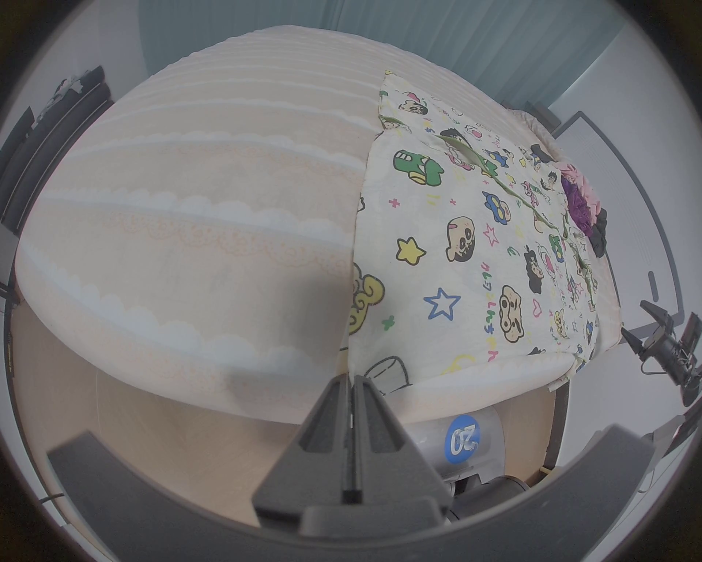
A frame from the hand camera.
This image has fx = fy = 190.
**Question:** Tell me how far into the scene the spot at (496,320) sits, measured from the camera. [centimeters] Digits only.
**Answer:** 12.5

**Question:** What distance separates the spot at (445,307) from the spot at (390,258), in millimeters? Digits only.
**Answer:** 47

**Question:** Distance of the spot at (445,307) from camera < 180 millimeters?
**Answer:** Yes

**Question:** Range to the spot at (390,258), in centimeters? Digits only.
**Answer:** 11.7

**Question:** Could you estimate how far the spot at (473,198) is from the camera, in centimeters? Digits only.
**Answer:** 15.9

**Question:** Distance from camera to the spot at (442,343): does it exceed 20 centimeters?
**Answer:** No

